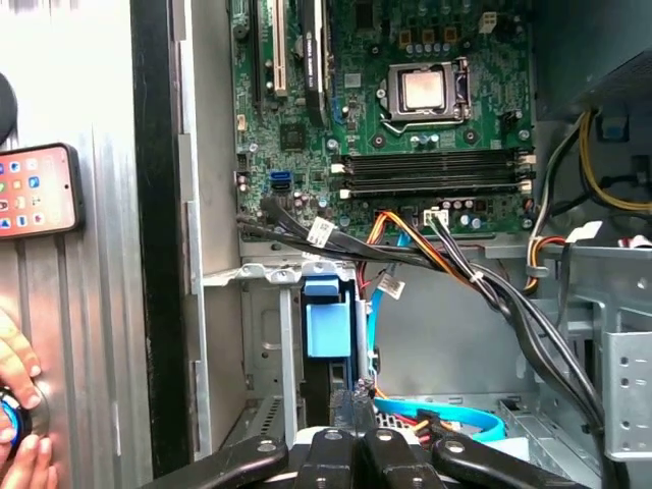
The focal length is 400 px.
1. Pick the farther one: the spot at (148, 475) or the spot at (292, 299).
The spot at (148, 475).
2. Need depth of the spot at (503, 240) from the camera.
0.340 metres.
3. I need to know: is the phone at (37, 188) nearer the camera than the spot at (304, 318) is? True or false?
False.
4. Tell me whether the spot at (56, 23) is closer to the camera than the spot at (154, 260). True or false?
False.
